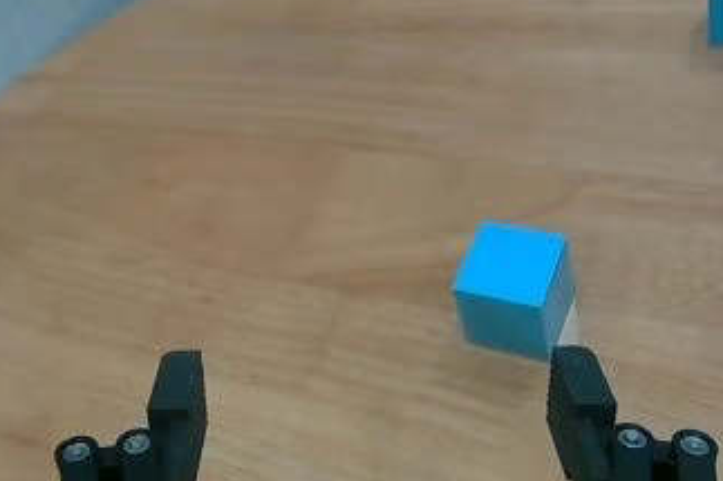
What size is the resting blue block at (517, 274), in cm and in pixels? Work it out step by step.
Physical span ≈ 4.1 cm
Edges: (500, 347), (529, 228)
Span in pixels = √((529 - 500)² + (347 - 228)²) = 122 px
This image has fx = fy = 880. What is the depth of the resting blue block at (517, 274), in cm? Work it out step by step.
Depth = focal length × physical span / span in pixels = 880 × 4.1 / 122 = 29.6 cm
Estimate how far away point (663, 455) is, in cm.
14.0
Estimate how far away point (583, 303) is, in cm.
30.3
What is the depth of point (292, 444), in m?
0.29
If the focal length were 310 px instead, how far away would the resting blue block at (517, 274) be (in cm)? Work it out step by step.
Depth = focal length × physical span / span in pixels = 310 × 4.1 / 122 = 10.4 cm
